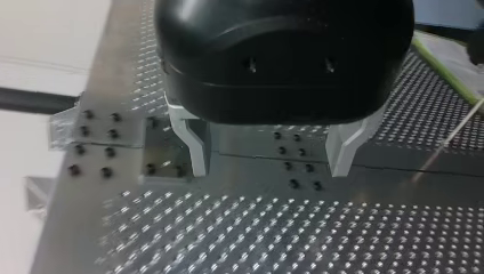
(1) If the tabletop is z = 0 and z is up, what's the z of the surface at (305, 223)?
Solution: 0 millimetres
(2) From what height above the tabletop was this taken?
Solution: 279 millimetres
